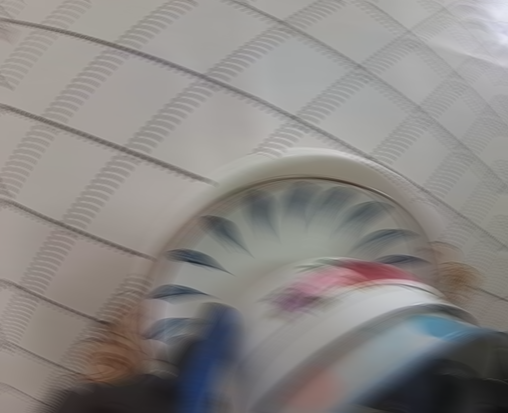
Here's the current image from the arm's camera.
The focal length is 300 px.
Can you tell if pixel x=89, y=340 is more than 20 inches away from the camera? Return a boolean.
False

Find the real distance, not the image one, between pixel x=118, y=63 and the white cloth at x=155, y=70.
The straight-line distance between pixel x=118, y=63 and the white cloth at x=155, y=70 is 1.0 inches.

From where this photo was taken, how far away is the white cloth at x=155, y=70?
The depth at the white cloth at x=155, y=70 is 6.2 inches.

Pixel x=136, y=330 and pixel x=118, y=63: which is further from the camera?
Out of pixel x=136, y=330 and pixel x=118, y=63, the one further from the camera is pixel x=136, y=330.

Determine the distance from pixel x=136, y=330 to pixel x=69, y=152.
Pixel x=136, y=330 and pixel x=69, y=152 are 4.8 inches apart.

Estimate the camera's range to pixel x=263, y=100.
From where the picture was taken, pixel x=263, y=100 is about 6.9 inches away.

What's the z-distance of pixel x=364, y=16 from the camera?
From where the picture was taken, pixel x=364, y=16 is about 7.0 inches away.

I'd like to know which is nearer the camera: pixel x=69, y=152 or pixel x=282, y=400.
Of pixel x=69, y=152 and pixel x=282, y=400, the camera is closer to pixel x=282, y=400.

